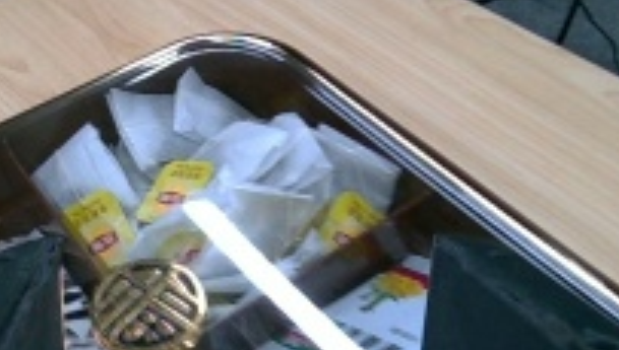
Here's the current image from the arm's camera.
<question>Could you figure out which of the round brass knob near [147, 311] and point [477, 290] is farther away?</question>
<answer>The round brass knob near [147, 311]</answer>
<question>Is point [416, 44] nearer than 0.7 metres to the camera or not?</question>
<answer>Yes</answer>
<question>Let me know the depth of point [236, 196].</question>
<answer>Around 0.248 metres</answer>
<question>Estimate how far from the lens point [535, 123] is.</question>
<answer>Around 0.372 metres</answer>
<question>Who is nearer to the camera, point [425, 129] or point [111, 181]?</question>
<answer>Point [111, 181]</answer>
